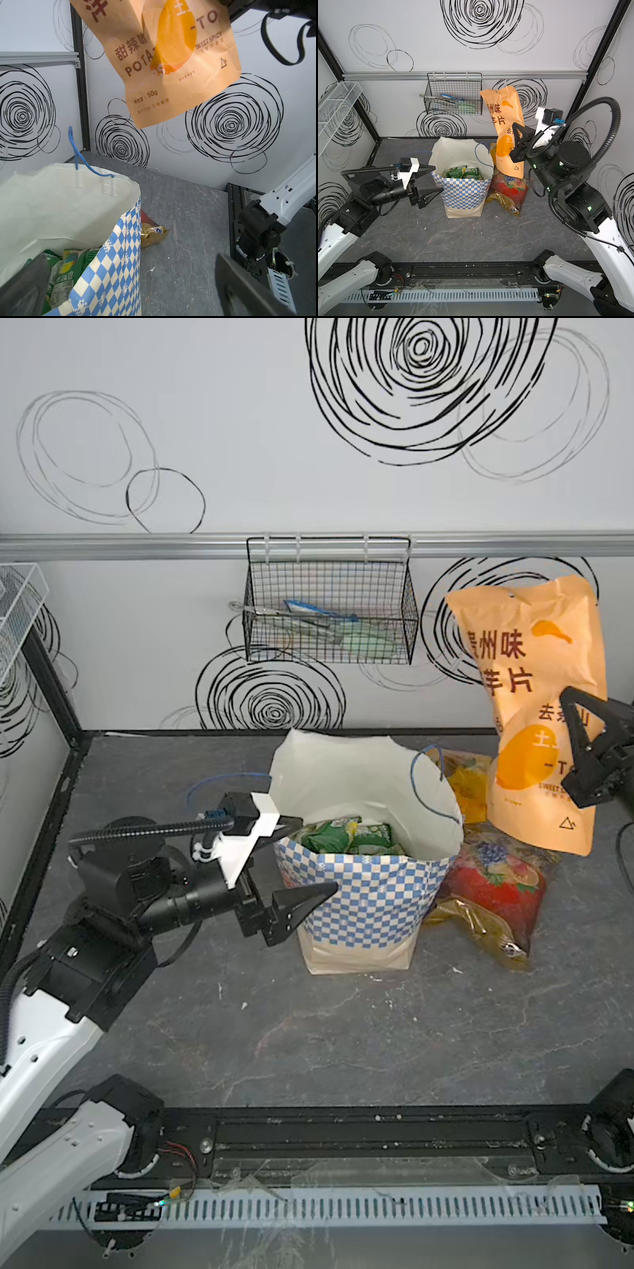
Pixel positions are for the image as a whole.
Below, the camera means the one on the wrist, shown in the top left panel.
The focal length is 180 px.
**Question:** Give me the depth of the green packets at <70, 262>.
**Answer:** 35.8 centimetres.

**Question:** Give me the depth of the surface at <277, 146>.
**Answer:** 70.6 centimetres.

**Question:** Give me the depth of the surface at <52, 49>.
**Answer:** 61.7 centimetres.

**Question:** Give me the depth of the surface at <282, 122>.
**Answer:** 66.9 centimetres.

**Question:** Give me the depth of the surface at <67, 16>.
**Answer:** 64.8 centimetres.

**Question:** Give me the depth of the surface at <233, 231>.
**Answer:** 58.9 centimetres.

